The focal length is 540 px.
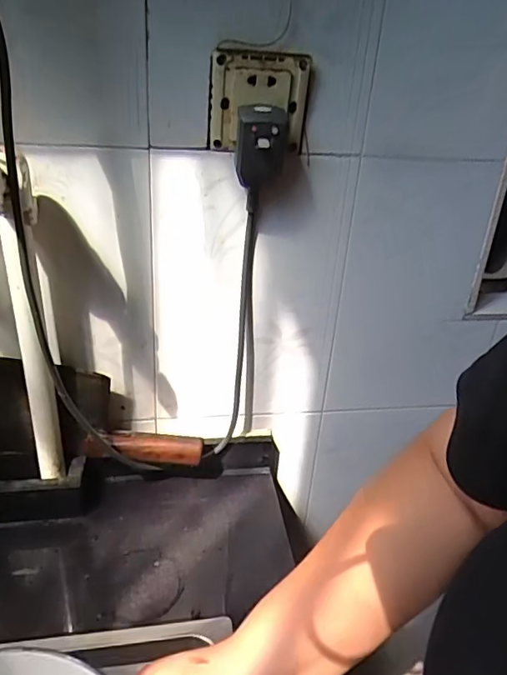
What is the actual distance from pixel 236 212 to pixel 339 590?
0.339m

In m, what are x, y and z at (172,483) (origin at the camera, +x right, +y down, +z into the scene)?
(-0.095, 0.171, 0.628)

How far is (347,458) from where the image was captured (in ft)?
2.309

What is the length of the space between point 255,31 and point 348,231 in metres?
0.202

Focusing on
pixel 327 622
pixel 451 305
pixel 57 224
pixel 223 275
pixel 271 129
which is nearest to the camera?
pixel 327 622

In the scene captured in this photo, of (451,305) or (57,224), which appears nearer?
(57,224)

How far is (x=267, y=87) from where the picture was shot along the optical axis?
1.490ft

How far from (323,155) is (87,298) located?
27.2cm

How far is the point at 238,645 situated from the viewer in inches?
12.52

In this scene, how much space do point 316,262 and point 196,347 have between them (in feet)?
0.520

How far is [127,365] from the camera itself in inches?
22.84

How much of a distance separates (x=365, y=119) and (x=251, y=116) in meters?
0.123

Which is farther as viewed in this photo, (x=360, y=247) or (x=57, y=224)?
(x=360, y=247)

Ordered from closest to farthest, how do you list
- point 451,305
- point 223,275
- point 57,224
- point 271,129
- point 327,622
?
point 327,622
point 271,129
point 57,224
point 223,275
point 451,305

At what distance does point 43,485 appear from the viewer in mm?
556

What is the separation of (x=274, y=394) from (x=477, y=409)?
0.329 meters

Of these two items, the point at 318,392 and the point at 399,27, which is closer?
the point at 399,27

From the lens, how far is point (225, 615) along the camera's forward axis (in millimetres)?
479

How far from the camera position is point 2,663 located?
335mm

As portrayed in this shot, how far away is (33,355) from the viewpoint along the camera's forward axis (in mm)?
510

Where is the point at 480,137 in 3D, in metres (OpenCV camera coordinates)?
(0.224, -0.197, 0.530)

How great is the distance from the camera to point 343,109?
490mm

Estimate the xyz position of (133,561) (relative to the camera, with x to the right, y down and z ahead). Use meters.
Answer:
(-0.119, 0.222, 0.534)
